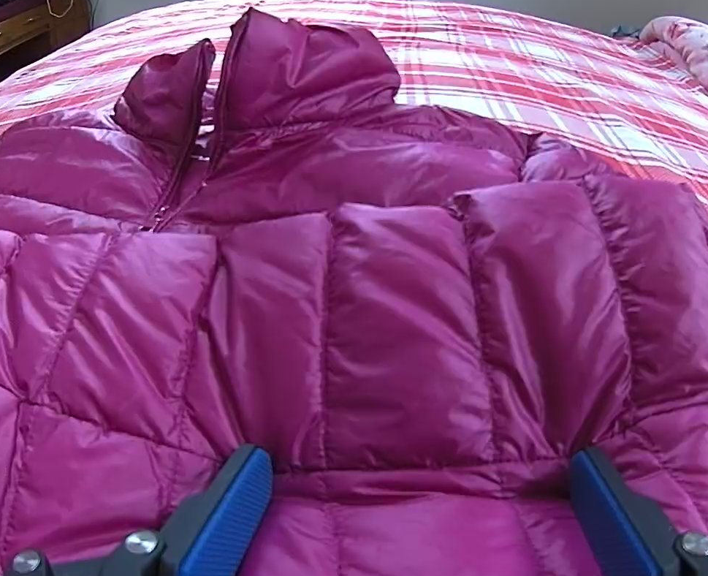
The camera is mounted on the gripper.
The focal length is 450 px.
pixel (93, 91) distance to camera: 409 millimetres.
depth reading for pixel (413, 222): 146 millimetres.
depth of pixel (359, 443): 105 millimetres.
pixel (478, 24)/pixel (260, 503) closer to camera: Pixel (260, 503).
